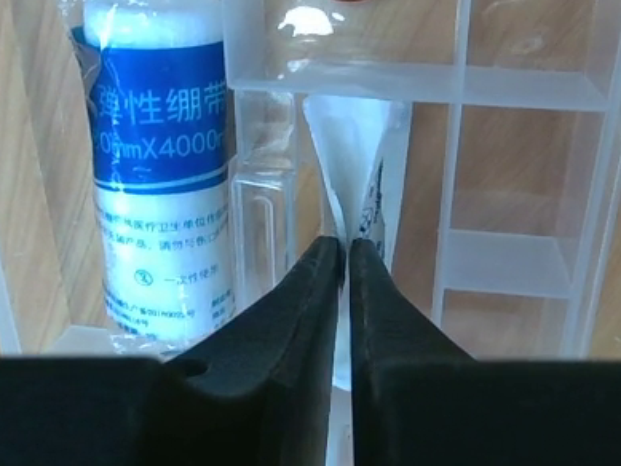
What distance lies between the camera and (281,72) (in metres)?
0.14

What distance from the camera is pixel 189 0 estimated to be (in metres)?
0.13

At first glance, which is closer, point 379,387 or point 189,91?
point 379,387

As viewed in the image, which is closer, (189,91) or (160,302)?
(189,91)

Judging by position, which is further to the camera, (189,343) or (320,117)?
(189,343)

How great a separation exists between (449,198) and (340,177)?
3.7 centimetres

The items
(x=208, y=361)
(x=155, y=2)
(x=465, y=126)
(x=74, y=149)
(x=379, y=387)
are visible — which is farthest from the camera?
(x=74, y=149)

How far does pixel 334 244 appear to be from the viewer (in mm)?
141

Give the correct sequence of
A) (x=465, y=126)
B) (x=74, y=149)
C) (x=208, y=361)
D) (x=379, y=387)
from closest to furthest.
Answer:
(x=379, y=387) < (x=208, y=361) < (x=465, y=126) < (x=74, y=149)

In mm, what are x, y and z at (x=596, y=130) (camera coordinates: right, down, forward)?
(71, -25, 146)

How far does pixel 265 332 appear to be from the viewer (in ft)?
0.30

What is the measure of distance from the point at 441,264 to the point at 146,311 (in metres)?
0.08

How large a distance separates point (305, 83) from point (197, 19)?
27 mm

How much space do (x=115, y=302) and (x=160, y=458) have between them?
0.439 feet

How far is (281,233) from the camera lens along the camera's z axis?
0.16 meters

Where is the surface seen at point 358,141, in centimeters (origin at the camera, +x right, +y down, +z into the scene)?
(1.1, -2.0, 13.6)

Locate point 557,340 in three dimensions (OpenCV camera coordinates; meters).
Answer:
(0.072, 0.031, 0.177)

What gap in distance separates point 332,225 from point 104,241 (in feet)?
0.18

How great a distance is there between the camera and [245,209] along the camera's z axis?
0.16m

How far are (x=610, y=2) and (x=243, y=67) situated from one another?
0.281ft

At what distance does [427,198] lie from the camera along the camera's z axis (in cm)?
16.4

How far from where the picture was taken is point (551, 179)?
155 millimetres

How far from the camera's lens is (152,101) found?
0.13 metres
